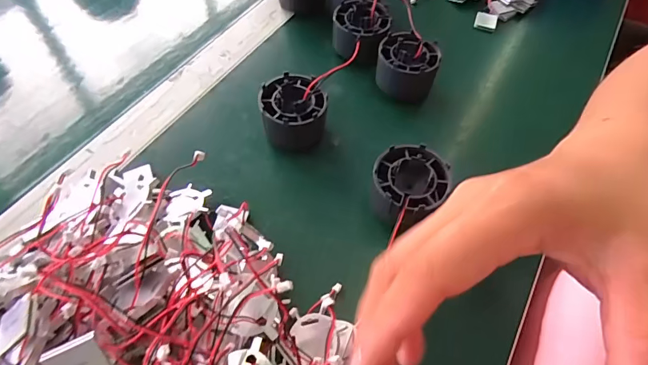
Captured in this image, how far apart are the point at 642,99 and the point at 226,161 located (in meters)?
0.283

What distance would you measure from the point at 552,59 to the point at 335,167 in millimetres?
422

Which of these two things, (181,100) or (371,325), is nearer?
(371,325)

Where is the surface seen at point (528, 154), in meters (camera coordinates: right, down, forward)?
(0.339, -0.046, 0.664)

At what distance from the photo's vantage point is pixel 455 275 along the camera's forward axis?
0.129 metres

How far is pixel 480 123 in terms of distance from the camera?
2.129 ft

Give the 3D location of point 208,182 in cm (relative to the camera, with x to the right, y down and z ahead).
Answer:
(-8.7, 0.0, 30.2)

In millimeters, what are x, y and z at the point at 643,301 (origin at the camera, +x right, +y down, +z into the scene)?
(93, 35, 117)

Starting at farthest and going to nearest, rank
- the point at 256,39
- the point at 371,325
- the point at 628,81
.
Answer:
the point at 256,39, the point at 628,81, the point at 371,325

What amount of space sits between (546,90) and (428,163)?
429mm

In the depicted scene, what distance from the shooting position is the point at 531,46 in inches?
21.40

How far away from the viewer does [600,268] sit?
0.128 metres

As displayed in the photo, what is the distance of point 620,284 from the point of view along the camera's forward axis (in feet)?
0.398

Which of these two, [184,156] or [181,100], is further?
[181,100]

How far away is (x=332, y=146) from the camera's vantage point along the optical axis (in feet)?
1.076

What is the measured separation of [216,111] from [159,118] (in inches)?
1.85

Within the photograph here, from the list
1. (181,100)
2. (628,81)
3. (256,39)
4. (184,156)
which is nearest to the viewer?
(628,81)

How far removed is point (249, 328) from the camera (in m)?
0.212

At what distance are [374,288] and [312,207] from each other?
150 mm

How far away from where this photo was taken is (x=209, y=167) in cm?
31.2

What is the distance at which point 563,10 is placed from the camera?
1.666 feet

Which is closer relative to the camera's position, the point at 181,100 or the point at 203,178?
the point at 203,178

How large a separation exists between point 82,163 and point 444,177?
271 millimetres
